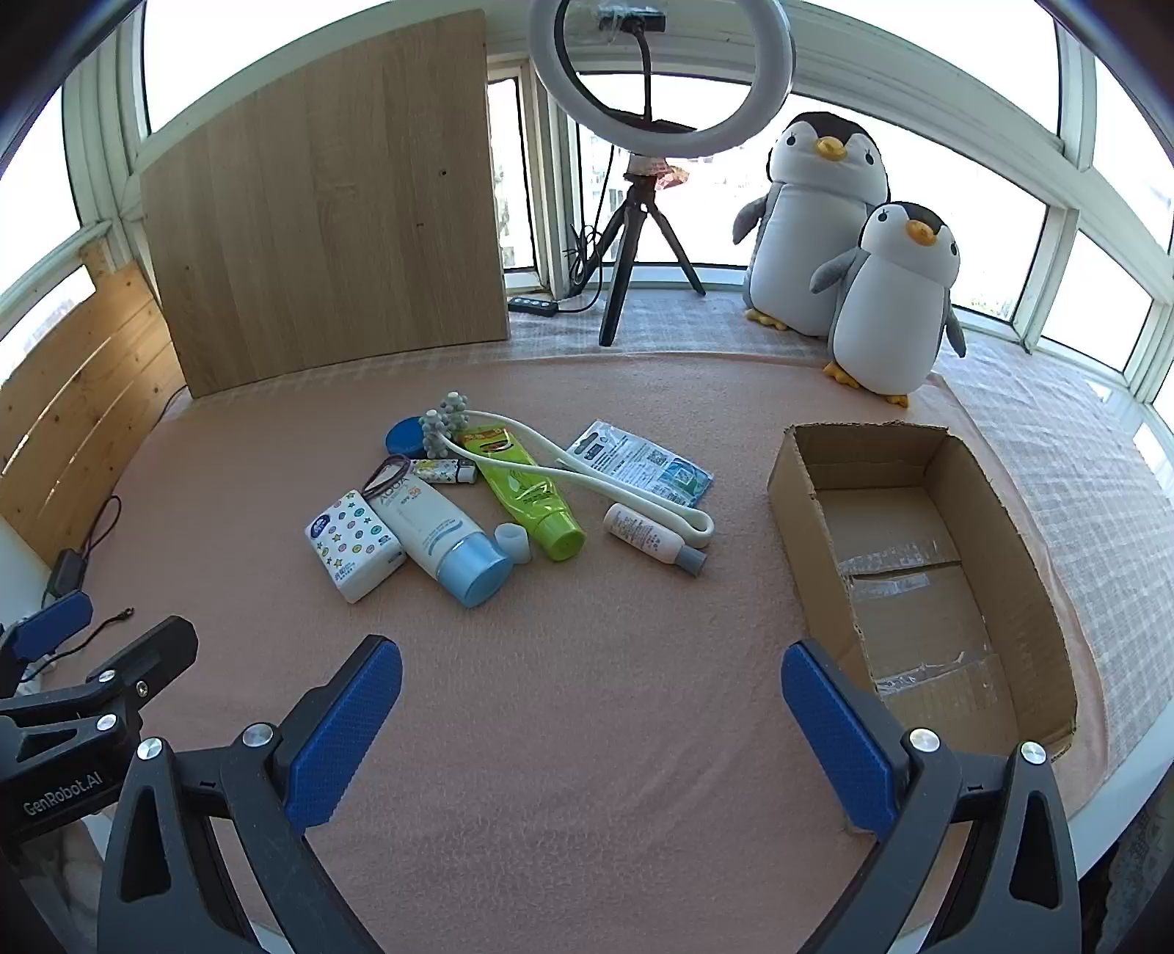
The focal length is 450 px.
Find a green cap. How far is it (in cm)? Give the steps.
Location: (560, 534)
Endpoints: (545, 517), (574, 554)
Size in the image = √((574 − 545)² + (554 − 517)²) = 47 px
True size ≈ 3.1 cm
Depth = focal length × true size / size in the image = 450 × 3.1 / 47 = 29.7 cm
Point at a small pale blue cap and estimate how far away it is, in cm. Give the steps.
Location: (475, 568)
Endpoints: (451, 593), (497, 547)
Size in the image = √((497 − 451)² + (593 − 547)²) = 65 px
True size ≈ 4.1 cm
Depth = focal length × true size / size in the image = 450 × 4.1 / 65 = 28.4 cm
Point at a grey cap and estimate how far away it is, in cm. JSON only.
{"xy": [690, 558], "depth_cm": 28.1}
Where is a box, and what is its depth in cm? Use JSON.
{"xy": [348, 534], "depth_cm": 28.6}
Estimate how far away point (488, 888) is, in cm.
17.0
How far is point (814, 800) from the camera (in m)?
0.19
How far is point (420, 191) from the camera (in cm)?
37.1
